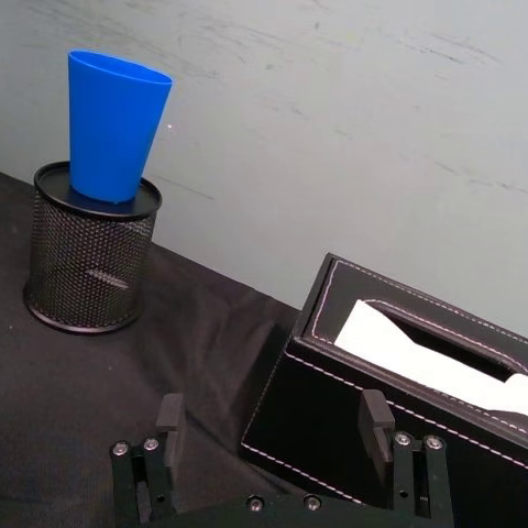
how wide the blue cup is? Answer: 5.0 centimeters
